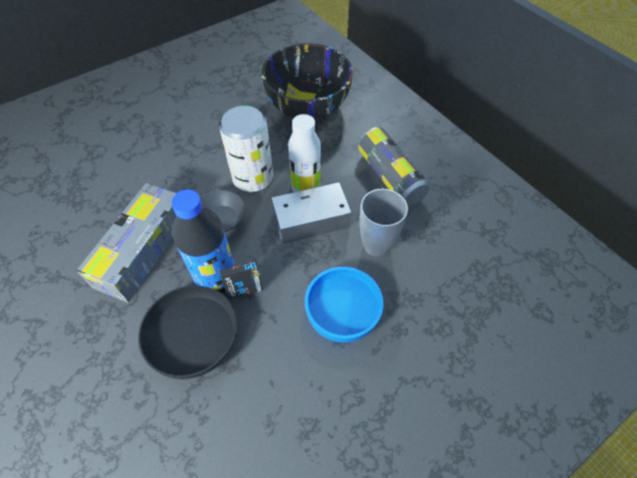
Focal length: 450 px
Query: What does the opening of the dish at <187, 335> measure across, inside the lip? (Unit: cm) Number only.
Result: 12
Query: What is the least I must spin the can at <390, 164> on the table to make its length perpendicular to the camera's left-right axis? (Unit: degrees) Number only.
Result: 27
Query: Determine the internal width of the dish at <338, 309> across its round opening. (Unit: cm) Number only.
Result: 9
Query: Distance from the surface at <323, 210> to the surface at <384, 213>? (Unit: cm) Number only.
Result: 9
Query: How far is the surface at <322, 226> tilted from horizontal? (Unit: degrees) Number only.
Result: 90
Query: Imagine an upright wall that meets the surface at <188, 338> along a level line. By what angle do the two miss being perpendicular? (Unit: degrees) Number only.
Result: 0
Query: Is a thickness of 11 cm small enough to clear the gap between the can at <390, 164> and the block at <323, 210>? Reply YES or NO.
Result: NO
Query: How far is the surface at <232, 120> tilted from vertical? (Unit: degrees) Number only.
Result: 90
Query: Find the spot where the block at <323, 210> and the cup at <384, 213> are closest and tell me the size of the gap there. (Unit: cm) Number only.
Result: 2
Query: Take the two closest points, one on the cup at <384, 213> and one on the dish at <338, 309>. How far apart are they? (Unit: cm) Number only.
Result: 4
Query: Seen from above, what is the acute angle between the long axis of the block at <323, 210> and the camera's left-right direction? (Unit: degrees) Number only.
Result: 16
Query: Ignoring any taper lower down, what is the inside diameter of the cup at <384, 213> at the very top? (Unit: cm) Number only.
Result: 6
